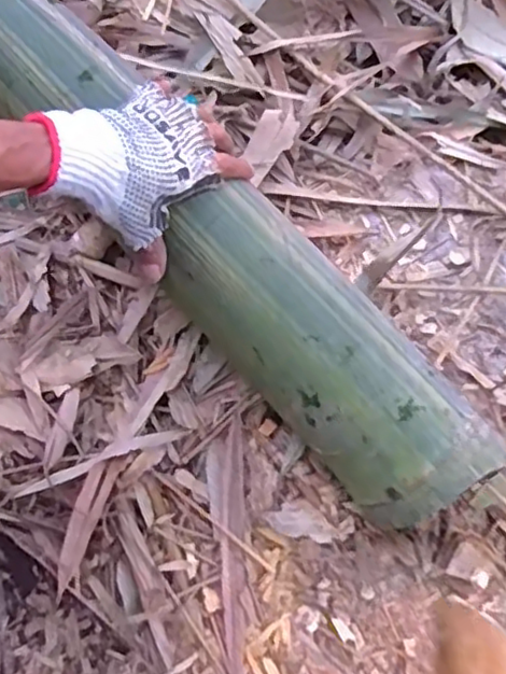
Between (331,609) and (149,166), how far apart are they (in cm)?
38.1

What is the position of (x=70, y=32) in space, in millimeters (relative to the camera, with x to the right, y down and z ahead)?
(-151, -253, 518)

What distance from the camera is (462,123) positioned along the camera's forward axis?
70.3 centimetres

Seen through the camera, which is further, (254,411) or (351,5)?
(351,5)

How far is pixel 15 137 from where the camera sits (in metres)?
0.397

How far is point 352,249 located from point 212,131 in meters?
0.203

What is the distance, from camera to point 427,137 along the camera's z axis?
69.1 cm

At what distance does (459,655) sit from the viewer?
29.1 cm

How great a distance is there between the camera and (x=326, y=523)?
0.613m

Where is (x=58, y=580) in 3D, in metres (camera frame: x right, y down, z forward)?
(-0.153, 0.182, 0.557)

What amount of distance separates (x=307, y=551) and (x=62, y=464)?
0.693 ft

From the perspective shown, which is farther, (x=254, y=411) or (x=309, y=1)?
(x=309, y=1)

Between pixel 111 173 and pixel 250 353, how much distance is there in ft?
0.572

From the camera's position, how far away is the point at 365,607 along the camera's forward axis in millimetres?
611

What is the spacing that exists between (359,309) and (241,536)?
8.71 inches

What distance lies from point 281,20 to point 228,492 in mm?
471

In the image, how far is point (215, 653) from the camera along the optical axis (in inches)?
23.82

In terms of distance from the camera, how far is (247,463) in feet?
2.042

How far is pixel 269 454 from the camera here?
2.035 ft

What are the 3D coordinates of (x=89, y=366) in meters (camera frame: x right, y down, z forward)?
(-0.144, 0.024, 0.602)
